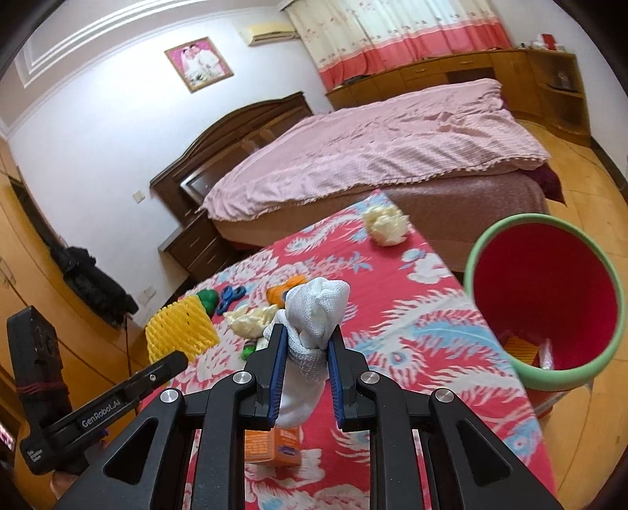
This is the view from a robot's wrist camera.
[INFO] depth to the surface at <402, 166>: 25.4 inches
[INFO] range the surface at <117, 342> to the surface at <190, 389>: 46.3 inches
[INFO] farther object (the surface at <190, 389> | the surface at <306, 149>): the surface at <306, 149>
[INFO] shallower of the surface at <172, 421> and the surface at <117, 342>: the surface at <172, 421>
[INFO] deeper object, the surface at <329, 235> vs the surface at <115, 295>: the surface at <115, 295>
